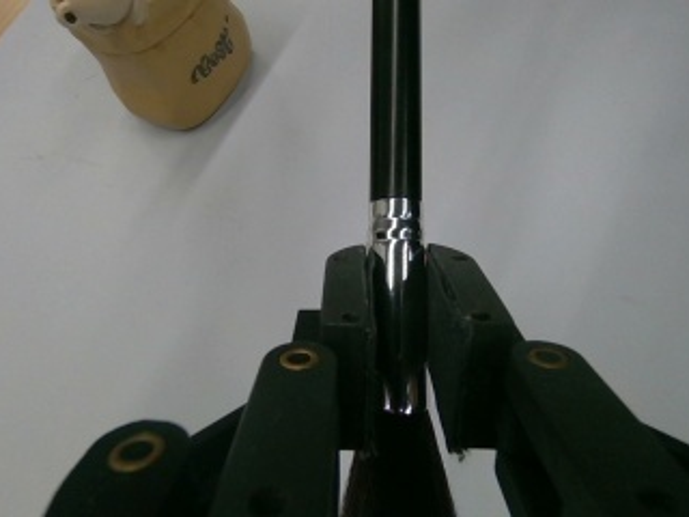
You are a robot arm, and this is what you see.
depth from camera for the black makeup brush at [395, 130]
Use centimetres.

Its depth is about 8.9 centimetres.

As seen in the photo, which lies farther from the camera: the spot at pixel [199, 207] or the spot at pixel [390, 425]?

The spot at pixel [199, 207] is the more distant one.

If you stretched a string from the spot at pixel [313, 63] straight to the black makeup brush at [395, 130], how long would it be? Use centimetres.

I get 21.3 centimetres.

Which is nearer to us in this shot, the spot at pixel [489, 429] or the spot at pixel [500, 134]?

the spot at pixel [489, 429]

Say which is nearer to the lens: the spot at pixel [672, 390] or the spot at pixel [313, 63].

I'd say the spot at pixel [672, 390].

